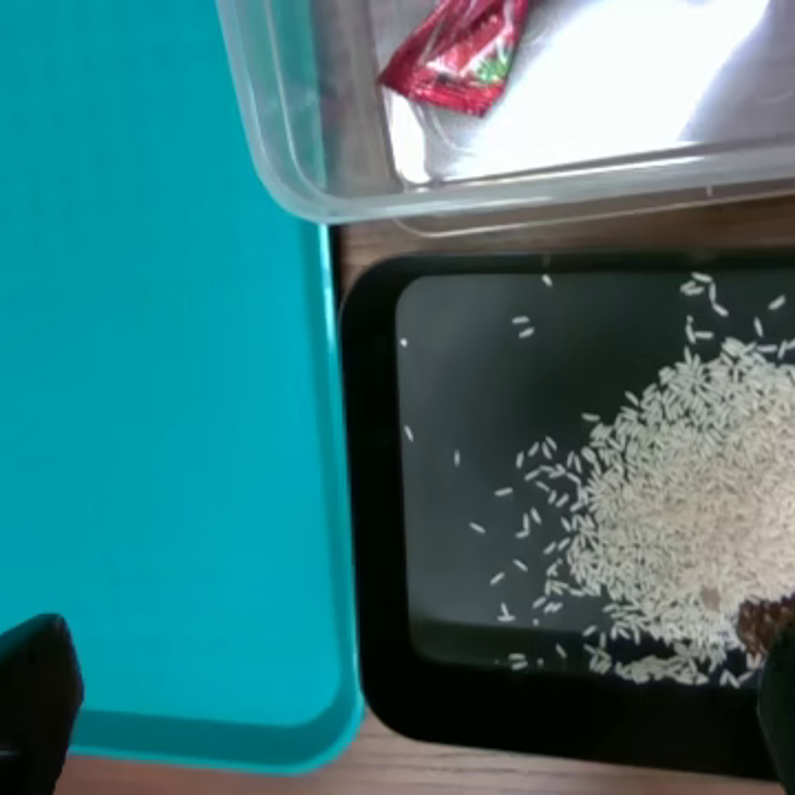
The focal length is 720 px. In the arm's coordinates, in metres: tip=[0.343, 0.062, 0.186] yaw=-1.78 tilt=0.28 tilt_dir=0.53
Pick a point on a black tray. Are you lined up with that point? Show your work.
Black tray: pixel (493, 389)
Going straight down, the gripper lands at: (511, 377)
Gap right in the image: about -0.006 m
Gap up in the image: about -0.004 m
Image right, in the arm's axes = (cos(yaw), sin(yaw)) = (cos(-1.78), sin(-1.78)) = (-0.208, -0.978)
Image up, in the arm's axes = (-sin(yaw), cos(yaw)) = (0.978, -0.208)
Move = gap right * image right + gap up * image up = -0.006 * (-0.208, -0.978) + (-0.004) * (0.978, -0.208) = (-0.003, 0.007) m
New position = tip + move = (0.343, 0.062) + (-0.003, 0.007) = (0.340, 0.069) m
Distance to move = sqrt((-0.003)^2 + 0.007^2) = 0.008 m
Lined up (within 0.02 m)? 0.008 < 0.02, so yes
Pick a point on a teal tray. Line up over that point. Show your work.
Teal tray: pixel (27, 297)
Going straight down, the gripper lands at: (511, 377)
Gap right in the image: about -0.211 m
Gap up in the image: about 0.027 m
Image right, in the arm's axes = (cos(yaw), sin(yaw)) = (cos(-1.78), sin(-1.78)) = (-0.208, -0.978)
Image up, in the arm's axes = (-sin(yaw), cos(yaw)) = (0.978, -0.208)
Move = gap right * image right + gap up * image up = -0.211 * (-0.208, -0.978) + 0.027 * (0.978, -0.208) = (0.070, 0.201) m
New position = tip + move = (0.343, 0.062) + (0.070, 0.201) = (0.413, 0.263) m
Distance to move = sqrt(0.070^2 + 0.201^2) = 0.213 m
Lined up before moving (within 0.02 m)? 0.213 >= 0.02, so no
